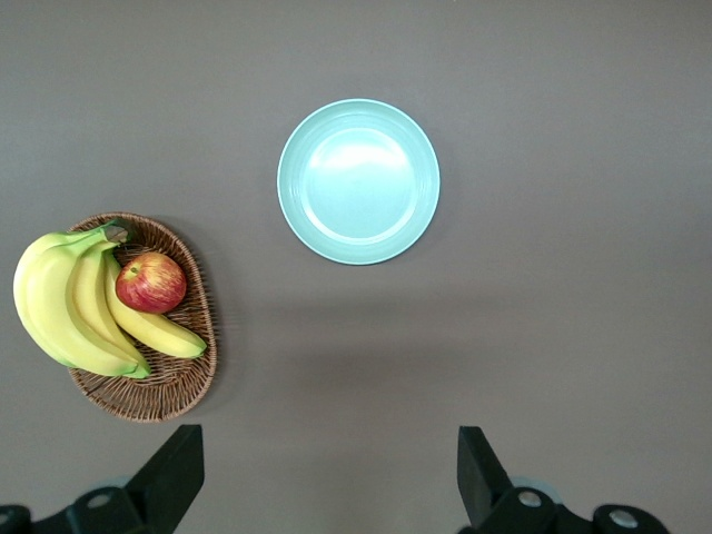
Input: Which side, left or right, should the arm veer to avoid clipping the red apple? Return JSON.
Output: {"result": "right"}
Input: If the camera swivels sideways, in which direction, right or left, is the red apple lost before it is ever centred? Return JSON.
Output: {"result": "right"}
